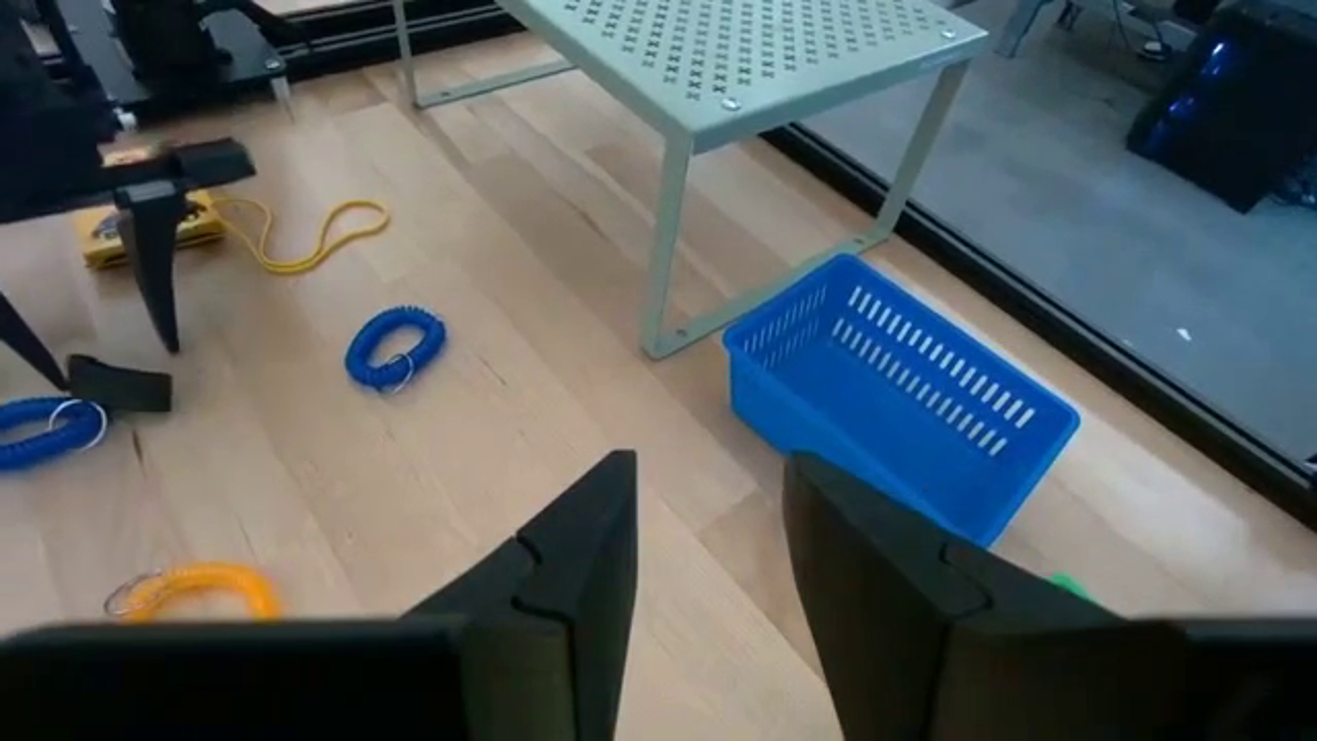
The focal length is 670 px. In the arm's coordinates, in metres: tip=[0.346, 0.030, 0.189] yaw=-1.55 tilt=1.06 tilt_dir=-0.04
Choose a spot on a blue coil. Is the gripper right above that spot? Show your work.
Blue coil: pixel (385, 377)
Going straight down, the gripper lands: below the picture
Error right in the picture ≈ -0.137 m
Error up in the picture ≈ 0.171 m
Picture right, in the arm's axes = (cos(yaw), sin(yaw)) = (cos(-1.55), sin(-1.55)) = (0.021, -1.000)
Picture up, in the arm's axes = (-sin(yaw), cos(yaw)) = (1.000, 0.021)
Move = error right × picture right + error up × picture up = -0.137 × (0.021, -1.000) + 0.171 × (1.000, 0.021) = (0.168, 0.141) m
New position = tip + move = (0.346, 0.030) + (0.168, 0.141) = (0.514, 0.171) m
Distance to move = √(0.168² + 0.141²) = 0.219 m
Lined up (within 0.02 m)? 0.219 ≥ 0.02, so no
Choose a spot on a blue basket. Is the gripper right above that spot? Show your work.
Blue basket: pixel (871, 387)
Going straight down, the gripper lands: below the picture
Error right in the picture ≈ 0.138 m
Error up in the picture ≈ 0.191 m
Picture right, in the arm's axes = (cos(yaw), sin(yaw)) = (cos(-1.55), sin(-1.55)) = (0.021, -1.000)
Picture up, in the arm's axes = (-sin(yaw), cos(yaw)) = (1.000, 0.021)
Move = error right × picture right + error up × picture up = 0.138 × (0.021, -1.000) + 0.191 × (1.000, 0.021) = (0.194, -0.134) m
New position = tip + move = (0.346, 0.030) + (0.194, -0.134) = (0.540, -0.104) m
Distance to move = √(0.194² + (-0.134)²) = 0.236 m
Lined up (within 0.02 m)? 0.236 ≥ 0.02, so no
